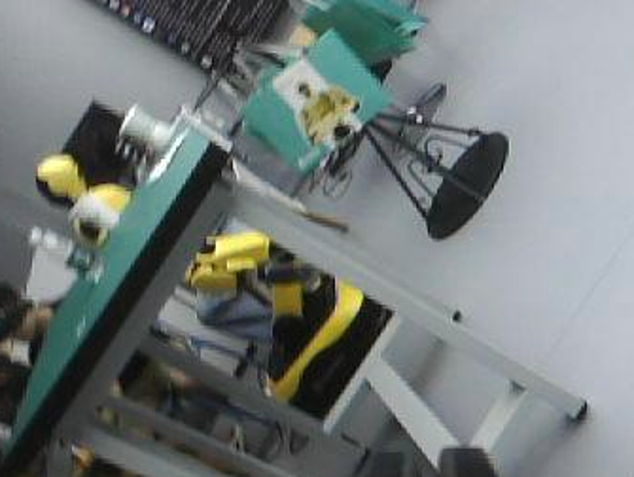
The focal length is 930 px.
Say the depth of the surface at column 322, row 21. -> The depth of the surface at column 322, row 21 is 3396 millimetres.
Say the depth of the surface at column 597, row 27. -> The depth of the surface at column 597, row 27 is 3360 millimetres.
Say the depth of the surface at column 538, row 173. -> The depth of the surface at column 538, row 173 is 3121 millimetres.
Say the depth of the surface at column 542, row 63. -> The depth of the surface at column 542, row 63 is 3658 millimetres.
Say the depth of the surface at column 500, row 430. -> The depth of the surface at column 500, row 430 is 2157 millimetres.
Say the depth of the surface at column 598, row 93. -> The depth of the surface at column 598, row 93 is 3045 millimetres.
